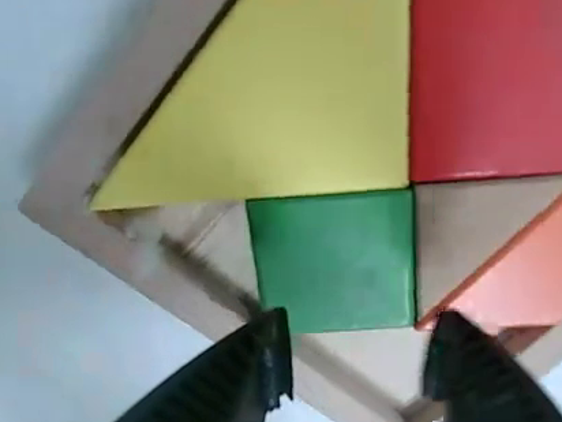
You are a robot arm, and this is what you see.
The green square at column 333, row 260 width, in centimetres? 4 centimetres
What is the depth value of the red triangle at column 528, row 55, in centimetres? 13 centimetres
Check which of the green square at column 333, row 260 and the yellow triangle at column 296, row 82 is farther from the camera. The green square
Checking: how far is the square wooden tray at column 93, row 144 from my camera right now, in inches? 6 inches
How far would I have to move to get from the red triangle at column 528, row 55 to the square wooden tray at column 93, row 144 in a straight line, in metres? 0.10 metres
